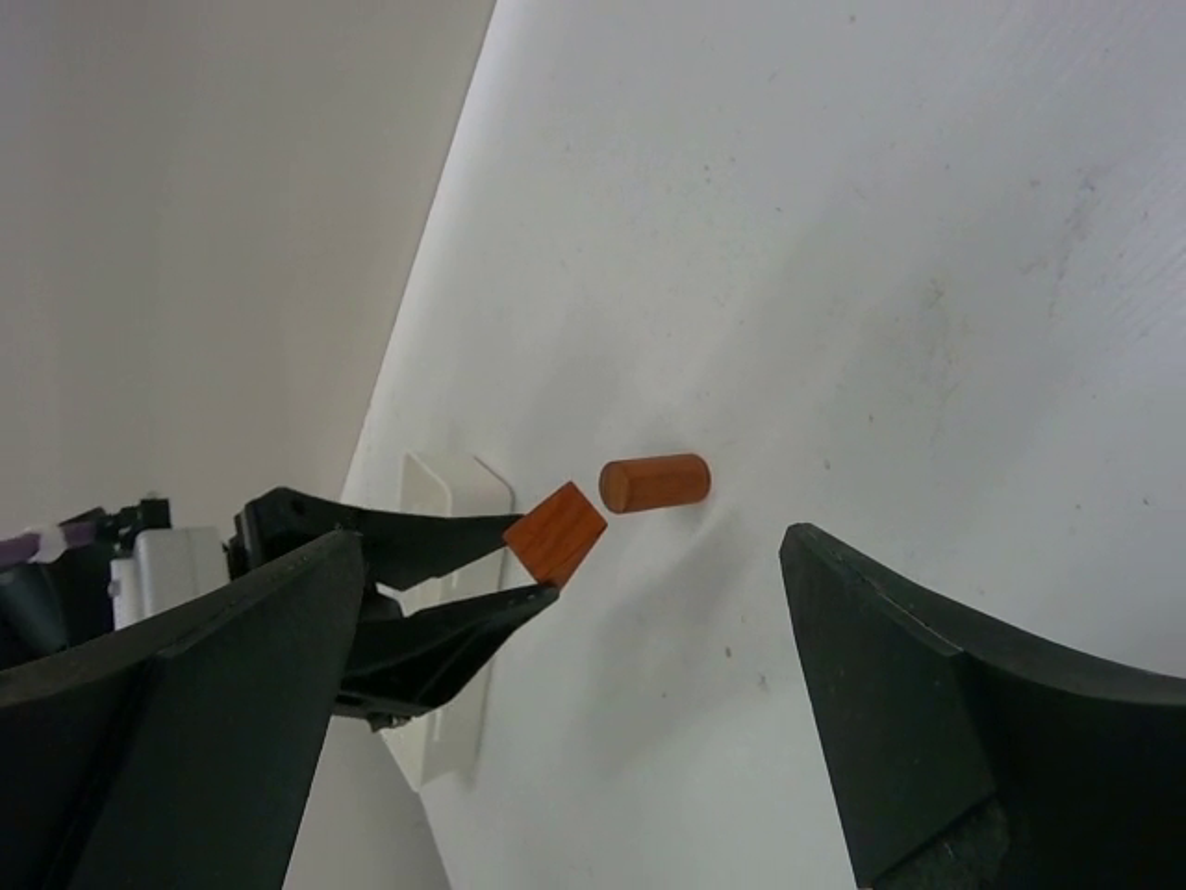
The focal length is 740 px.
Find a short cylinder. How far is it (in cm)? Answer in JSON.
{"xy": [655, 483], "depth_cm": 39.2}
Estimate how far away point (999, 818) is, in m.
0.069
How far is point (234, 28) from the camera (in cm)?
48.8
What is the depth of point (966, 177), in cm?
29.1
